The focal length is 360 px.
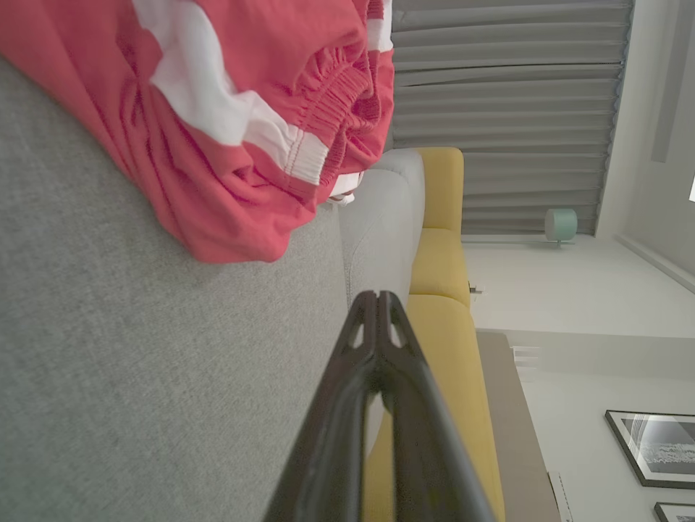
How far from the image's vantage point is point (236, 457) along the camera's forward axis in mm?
195

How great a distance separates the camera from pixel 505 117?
131.42 inches

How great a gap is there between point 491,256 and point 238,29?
129.18 inches

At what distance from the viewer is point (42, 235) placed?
109 millimetres

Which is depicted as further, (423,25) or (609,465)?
(423,25)

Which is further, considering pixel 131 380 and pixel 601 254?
pixel 601 254

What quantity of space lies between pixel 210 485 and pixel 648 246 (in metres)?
3.964

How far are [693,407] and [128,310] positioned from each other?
8.215 ft

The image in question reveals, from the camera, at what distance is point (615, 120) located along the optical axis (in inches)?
122.21

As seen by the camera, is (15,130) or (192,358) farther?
(192,358)

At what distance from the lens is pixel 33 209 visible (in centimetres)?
10.6

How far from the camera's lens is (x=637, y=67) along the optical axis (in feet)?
9.484

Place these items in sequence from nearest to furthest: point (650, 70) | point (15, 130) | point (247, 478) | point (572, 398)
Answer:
point (15, 130) < point (247, 478) < point (572, 398) < point (650, 70)

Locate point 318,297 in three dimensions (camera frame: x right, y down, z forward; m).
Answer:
(-0.025, 0.033, 0.321)

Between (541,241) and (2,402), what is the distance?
3926 millimetres

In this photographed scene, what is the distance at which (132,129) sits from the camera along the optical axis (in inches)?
4.83

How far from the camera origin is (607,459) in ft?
4.631

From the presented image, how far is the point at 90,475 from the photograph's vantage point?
121 mm

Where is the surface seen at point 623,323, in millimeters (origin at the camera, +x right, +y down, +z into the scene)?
(1635, 369, 1925)

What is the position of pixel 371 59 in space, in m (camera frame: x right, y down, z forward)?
(0.016, -0.136, 0.241)

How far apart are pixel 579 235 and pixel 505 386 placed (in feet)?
9.075

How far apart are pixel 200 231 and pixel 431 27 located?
3.843 m

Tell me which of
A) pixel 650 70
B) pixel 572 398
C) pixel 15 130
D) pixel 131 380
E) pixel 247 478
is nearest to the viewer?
pixel 15 130
